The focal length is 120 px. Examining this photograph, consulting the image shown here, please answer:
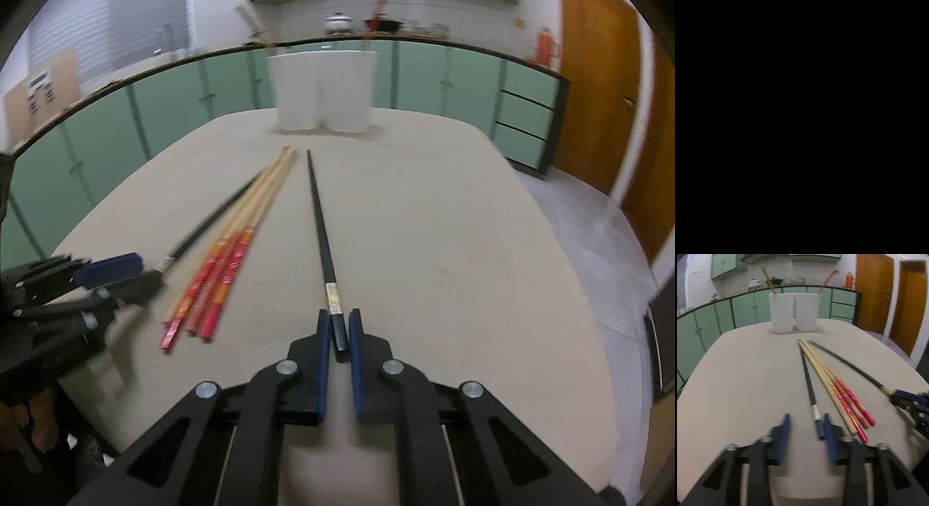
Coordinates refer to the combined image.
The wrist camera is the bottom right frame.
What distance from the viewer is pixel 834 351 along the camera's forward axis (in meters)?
0.248

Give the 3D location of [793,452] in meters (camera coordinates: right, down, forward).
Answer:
(-0.009, 0.069, 0.098)

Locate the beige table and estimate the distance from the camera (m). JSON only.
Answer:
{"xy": [738, 380], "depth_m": 0.175}

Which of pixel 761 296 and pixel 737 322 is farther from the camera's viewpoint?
pixel 737 322

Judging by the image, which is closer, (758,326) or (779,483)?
(779,483)

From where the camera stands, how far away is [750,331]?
1.193 feet

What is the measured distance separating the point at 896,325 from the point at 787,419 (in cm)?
280.5

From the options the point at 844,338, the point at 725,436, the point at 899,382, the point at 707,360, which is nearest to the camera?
the point at 725,436

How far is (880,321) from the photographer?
1.916 meters

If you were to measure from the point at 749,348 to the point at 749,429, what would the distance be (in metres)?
0.211

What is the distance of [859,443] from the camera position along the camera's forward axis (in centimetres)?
6.9

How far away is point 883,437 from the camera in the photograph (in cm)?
10.2

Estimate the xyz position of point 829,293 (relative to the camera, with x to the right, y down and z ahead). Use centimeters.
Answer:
(37.1, -125.0, 135.0)

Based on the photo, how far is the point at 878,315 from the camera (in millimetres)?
1846

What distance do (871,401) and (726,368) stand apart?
26.0 cm

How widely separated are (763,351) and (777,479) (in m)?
0.236

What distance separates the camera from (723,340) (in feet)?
1.074

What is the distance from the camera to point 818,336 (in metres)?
0.309
